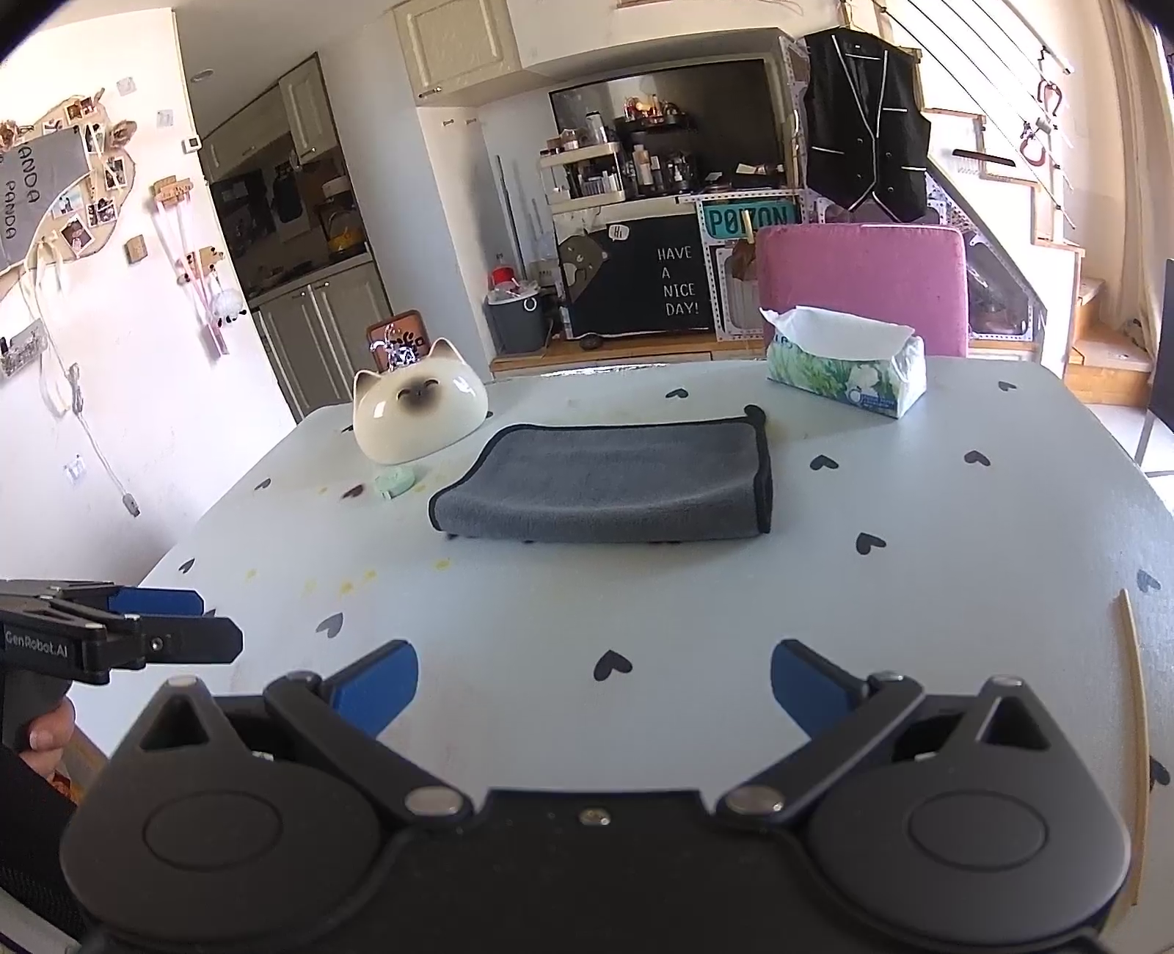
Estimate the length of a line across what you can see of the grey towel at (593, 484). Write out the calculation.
Actual size ≈ 29.5 cm
Edge pixels: (433, 498), (769, 469)
Size in the image = √((769 − 433)² + (498 − 469)²) = 337 px
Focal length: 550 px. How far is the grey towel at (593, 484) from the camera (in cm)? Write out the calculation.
Distance = focal length × actual size / size in the image = 550 × 29.5 / 337 = 48.1 cm
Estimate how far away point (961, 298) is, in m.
1.466
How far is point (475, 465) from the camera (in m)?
0.553
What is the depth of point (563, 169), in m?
1.918
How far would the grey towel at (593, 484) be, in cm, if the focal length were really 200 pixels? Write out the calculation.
Distance = focal length × actual size / size in the image = 200 × 29.5 / 337 = 17.5 cm
